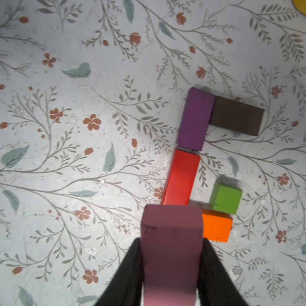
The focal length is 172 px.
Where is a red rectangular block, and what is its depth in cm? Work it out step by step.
Pixel: (182, 178)
Endpoints: (168, 176), (194, 182)
Apparent size = √((194 - 168)² + (182 - 176)²) = 27 px
Real size ≈ 3.0 cm
Depth = focal length × real size / apparent size = 172 × 3.0 / 27 = 19.1 cm
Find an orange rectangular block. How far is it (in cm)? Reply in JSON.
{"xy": [216, 227], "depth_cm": 20.5}
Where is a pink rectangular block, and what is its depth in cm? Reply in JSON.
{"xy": [171, 228], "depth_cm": 7.6}
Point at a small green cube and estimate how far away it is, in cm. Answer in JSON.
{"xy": [225, 196], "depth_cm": 20.2}
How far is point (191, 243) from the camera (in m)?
0.078
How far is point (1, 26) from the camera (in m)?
0.162
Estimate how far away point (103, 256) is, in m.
0.202
